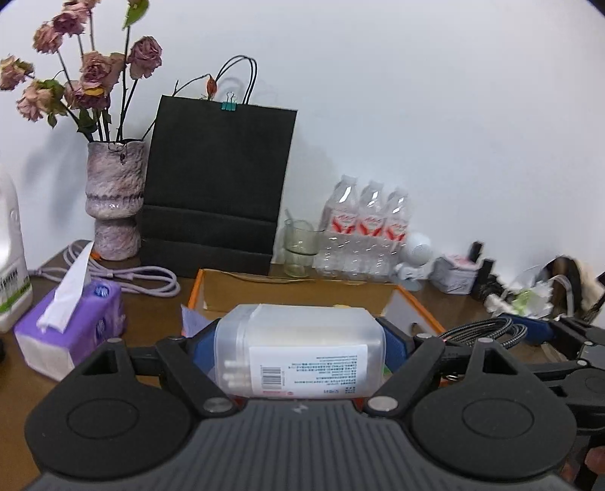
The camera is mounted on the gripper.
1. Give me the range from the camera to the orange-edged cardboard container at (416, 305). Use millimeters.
415 mm
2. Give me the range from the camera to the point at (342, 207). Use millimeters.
582 mm
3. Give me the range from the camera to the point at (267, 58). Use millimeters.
482 mm
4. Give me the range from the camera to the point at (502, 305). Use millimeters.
573 mm
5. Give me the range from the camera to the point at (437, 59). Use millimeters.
508 mm
